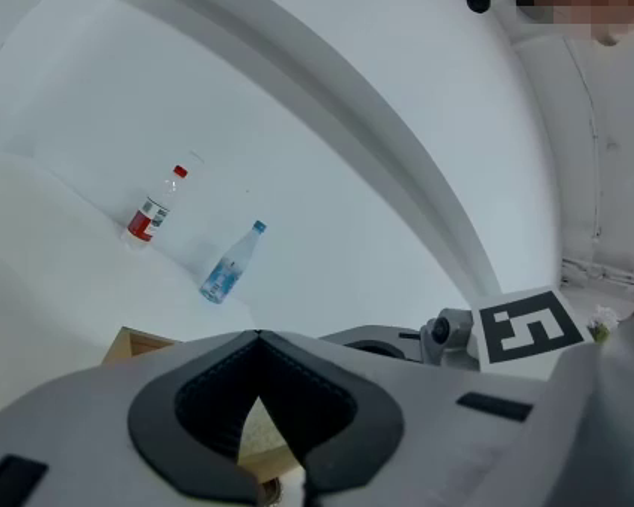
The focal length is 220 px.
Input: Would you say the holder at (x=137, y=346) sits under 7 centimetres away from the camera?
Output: No
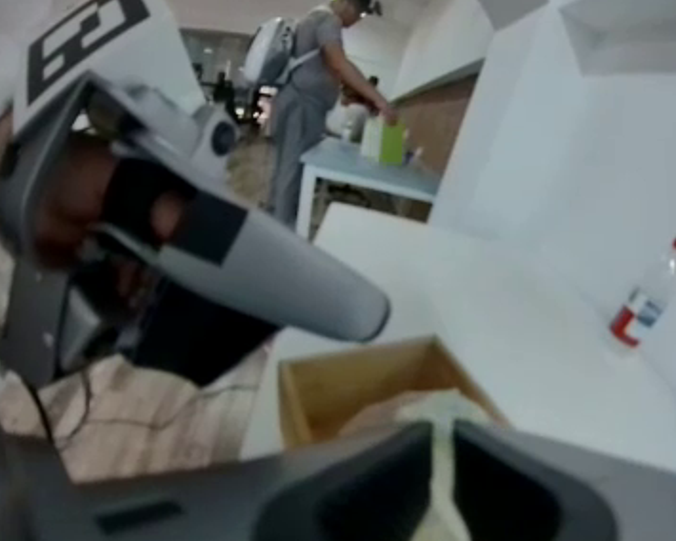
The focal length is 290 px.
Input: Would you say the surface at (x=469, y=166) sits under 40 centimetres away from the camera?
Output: No
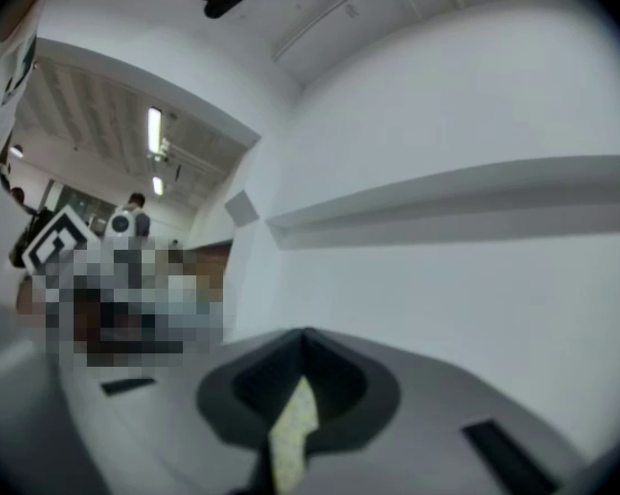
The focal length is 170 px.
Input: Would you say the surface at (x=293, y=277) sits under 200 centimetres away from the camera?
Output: Yes
